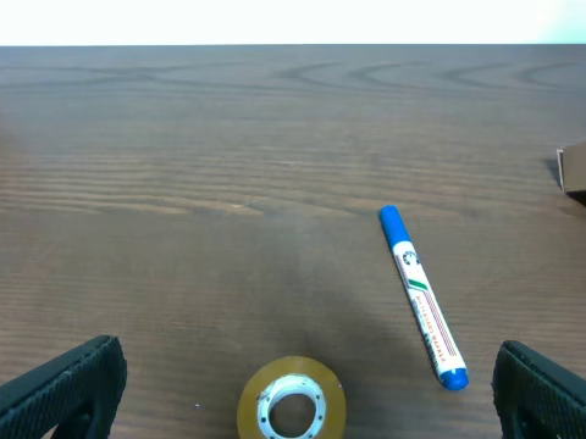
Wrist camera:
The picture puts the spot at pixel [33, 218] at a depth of 13.2 in.
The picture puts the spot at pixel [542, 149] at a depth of 14.7 in.
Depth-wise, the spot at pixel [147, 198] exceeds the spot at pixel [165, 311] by 3.1 in.
